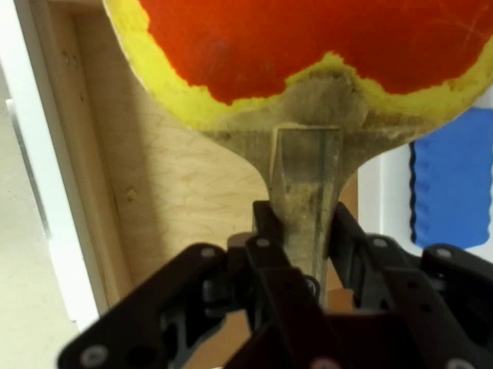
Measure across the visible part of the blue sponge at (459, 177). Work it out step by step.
Real size: about 6.1 cm
Endpoints: (411, 175), (492, 179)
Size in pixels = sqrt((492 - 411)^2 + (179 - 175)^2) = 81 px
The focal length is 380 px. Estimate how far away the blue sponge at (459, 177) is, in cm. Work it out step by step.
Depth = focal length * real size / size in pixels = 380 * 6.1 / 81 = 28.6 cm
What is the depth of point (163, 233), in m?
0.440
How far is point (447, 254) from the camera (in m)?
0.118
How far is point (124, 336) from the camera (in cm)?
8.5
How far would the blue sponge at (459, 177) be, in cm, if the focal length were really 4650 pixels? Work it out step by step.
Depth = focal length * real size / size in pixels = 4650 * 6.1 / 81 = 350.2 cm
